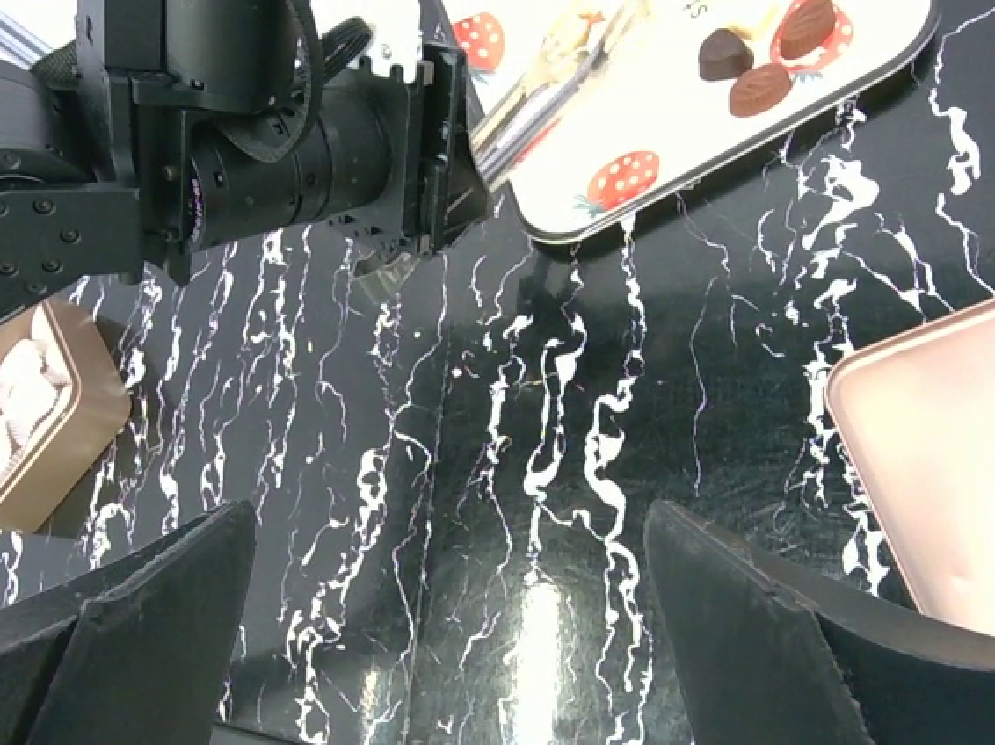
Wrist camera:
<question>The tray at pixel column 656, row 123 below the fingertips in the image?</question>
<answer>no</answer>
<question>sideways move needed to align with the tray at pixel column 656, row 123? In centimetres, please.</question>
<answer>right by 13.6</answer>
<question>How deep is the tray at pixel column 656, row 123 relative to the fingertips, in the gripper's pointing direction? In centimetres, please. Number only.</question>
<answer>36.3</answer>
